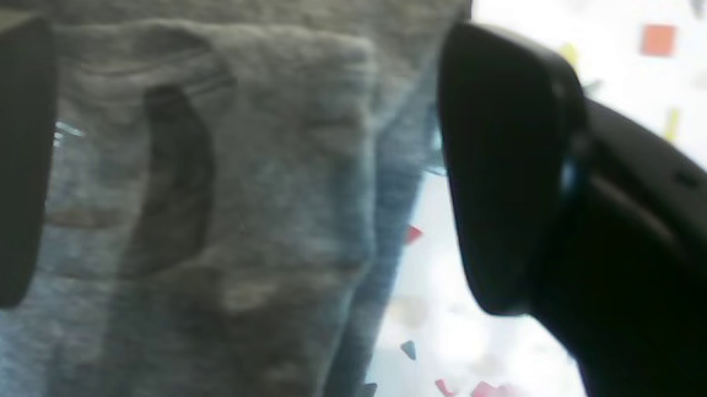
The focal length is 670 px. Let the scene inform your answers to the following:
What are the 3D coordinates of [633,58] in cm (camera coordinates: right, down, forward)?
(7.8, -4.0, 20.3)

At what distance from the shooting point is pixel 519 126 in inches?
3.37

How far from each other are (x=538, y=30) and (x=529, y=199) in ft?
0.44

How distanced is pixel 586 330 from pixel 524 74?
0.098ft

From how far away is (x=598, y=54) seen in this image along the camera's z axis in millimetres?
204

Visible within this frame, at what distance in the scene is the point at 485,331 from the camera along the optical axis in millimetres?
225

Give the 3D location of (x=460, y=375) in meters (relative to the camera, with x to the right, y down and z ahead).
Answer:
(0.032, 0.055, 0.229)

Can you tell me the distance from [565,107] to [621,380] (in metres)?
0.03

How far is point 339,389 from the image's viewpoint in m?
0.23

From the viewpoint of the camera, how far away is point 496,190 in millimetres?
91

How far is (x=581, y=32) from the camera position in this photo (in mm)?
203

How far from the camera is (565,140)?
0.257 feet

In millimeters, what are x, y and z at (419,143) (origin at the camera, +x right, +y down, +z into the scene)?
(18, -17, 204)

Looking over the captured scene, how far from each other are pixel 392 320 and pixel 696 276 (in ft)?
0.54

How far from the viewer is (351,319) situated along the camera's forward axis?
22.1 centimetres

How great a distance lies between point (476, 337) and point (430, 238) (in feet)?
0.11

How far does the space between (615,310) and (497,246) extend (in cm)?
1.8

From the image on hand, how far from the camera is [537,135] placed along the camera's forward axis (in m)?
0.08
